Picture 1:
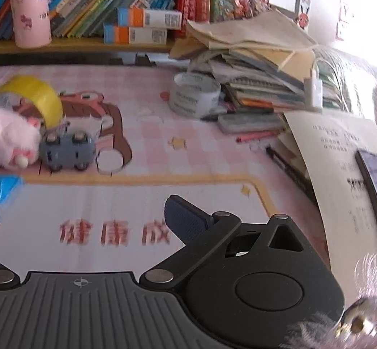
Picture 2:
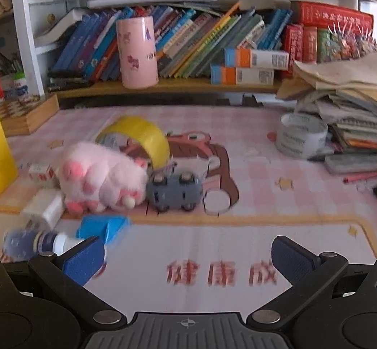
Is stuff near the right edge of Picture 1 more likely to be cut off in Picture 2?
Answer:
yes
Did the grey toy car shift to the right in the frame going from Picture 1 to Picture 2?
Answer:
yes
